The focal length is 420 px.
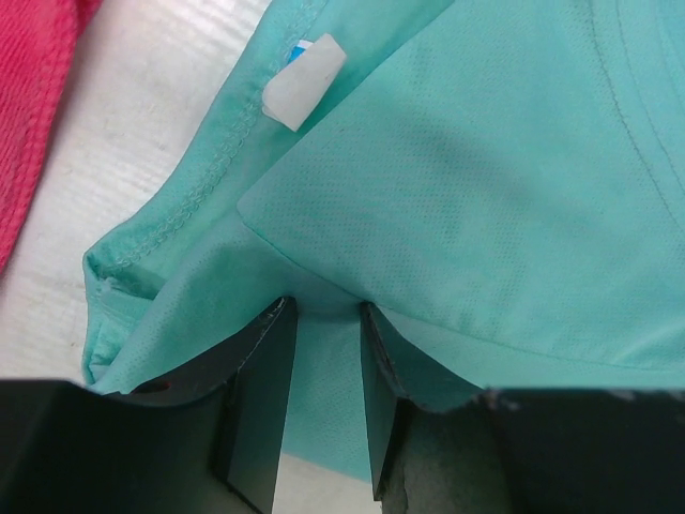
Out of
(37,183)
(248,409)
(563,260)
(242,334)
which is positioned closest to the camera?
(248,409)

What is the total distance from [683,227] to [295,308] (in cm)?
14.4

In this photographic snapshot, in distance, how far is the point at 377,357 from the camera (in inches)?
3.71

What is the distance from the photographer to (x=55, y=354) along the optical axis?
0.495ft

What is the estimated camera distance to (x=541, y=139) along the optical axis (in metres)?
0.139

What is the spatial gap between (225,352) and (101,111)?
8.7 cm

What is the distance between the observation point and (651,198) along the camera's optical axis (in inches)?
5.82

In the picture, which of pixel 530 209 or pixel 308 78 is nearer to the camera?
pixel 308 78

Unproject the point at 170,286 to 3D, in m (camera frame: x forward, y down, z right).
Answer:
(0.142, 0.008, -0.057)

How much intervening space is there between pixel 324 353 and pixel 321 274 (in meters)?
0.034

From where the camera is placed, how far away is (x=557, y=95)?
135 millimetres

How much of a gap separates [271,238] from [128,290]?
53 mm

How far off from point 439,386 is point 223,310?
9.2cm

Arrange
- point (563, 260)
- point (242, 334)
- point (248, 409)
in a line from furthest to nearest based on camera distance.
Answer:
point (563, 260), point (242, 334), point (248, 409)

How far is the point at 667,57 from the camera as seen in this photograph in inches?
5.20

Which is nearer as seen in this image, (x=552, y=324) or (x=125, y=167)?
(x=125, y=167)

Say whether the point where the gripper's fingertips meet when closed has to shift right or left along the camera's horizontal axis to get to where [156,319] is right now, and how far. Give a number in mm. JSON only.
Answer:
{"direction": "left", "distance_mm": 57}

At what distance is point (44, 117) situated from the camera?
117mm

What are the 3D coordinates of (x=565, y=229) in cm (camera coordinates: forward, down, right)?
(15.0, -1.2, 8.1)

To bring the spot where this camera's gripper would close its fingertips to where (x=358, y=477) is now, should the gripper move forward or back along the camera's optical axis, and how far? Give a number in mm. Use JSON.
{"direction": "forward", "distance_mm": 30}

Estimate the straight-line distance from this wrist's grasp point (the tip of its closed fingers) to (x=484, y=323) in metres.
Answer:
0.060

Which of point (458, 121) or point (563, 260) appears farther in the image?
point (563, 260)

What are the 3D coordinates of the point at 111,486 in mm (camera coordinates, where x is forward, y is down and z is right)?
(40, 22, -22)

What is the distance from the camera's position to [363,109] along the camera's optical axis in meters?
0.131

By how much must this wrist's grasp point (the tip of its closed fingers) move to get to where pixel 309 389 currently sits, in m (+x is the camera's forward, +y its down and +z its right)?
(0.015, 0.033, -0.007)

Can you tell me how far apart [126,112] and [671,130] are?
17.6 centimetres

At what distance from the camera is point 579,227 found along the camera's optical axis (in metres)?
0.150
